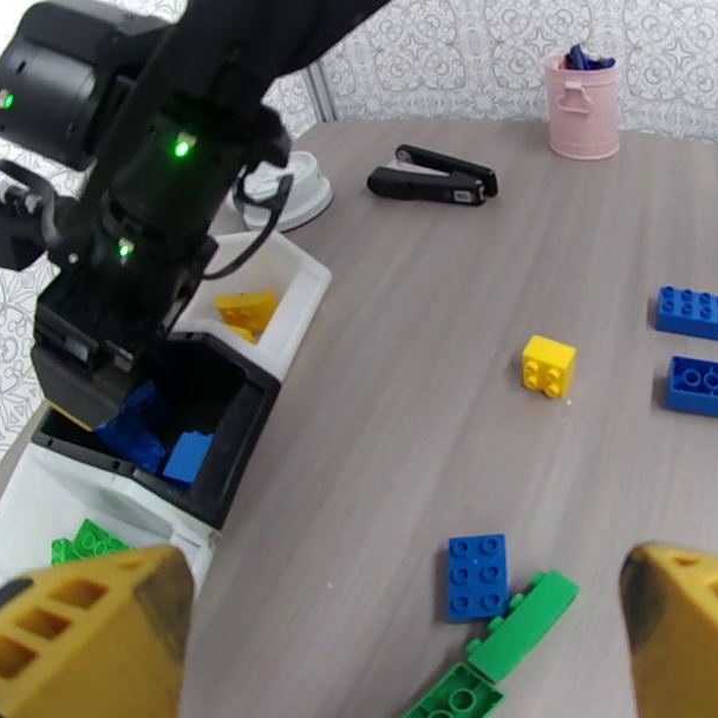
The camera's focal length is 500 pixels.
end effector tip to the yellow brick at 549,365 distance - 24.3 centimetres
the blue brick at 477,575 distance along gripper axis - 9.8 centimetres
the blue brick at 477,575 sideways distance from gripper - Right: 4.1 centimetres
